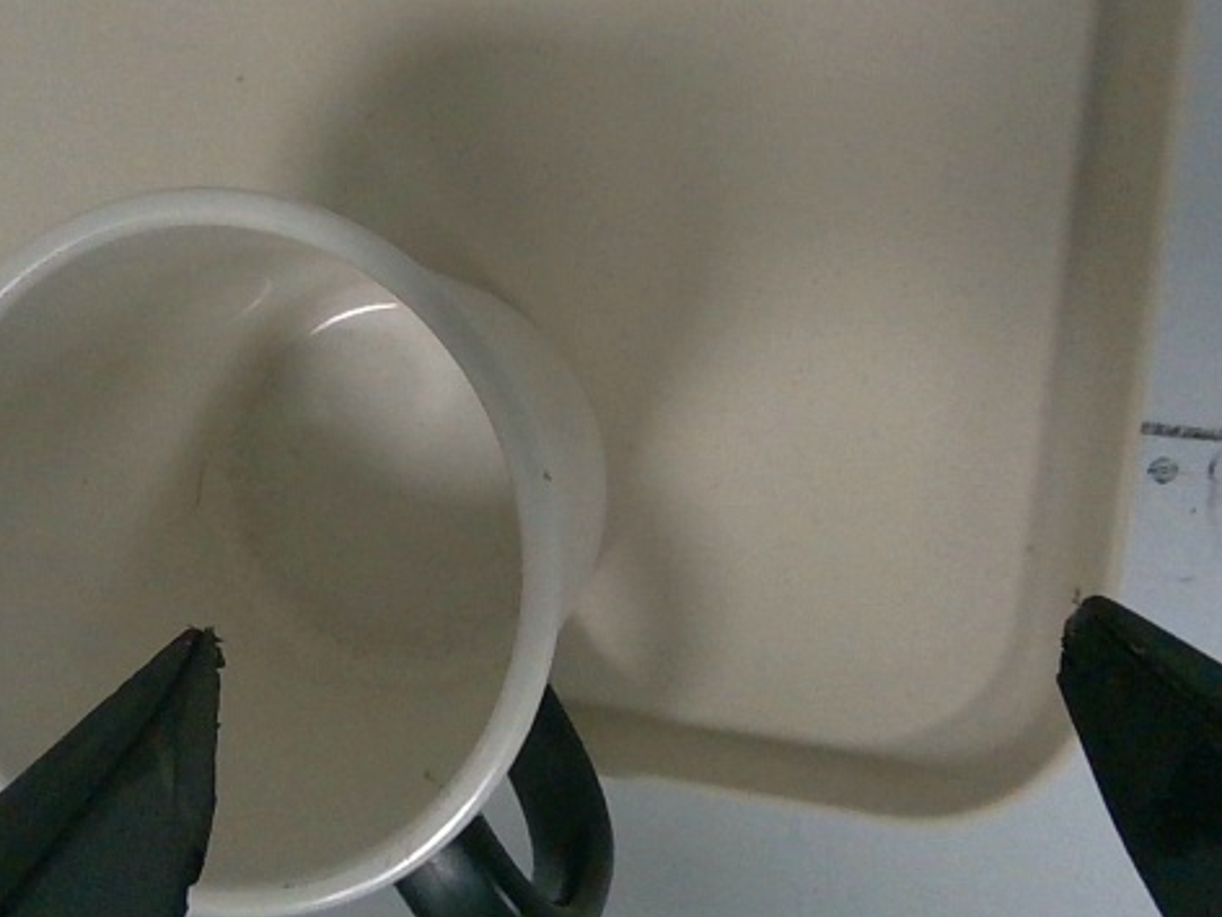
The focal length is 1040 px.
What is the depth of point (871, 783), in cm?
19.9
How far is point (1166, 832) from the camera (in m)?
0.09
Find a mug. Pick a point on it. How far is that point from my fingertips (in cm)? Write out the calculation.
Where the fingertips would meet: pixel (594, 635), depth: about 10.0 cm
Mug: pixel (216, 415), depth: about 21.3 cm
Ahead = object depth - fingertip depth = 21.3 - 10.0 = 11.3 cm
Right of the fingertips: about -6.9 cm
Down from the fingertips: about -2.0 cm
Distance = sqrt(ahead^2 + right^2 + down^2) = sqrt(11.3^2 + (-6.9)^2 + (-2.0)^2) = 13.4 cm
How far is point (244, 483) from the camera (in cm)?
22.0
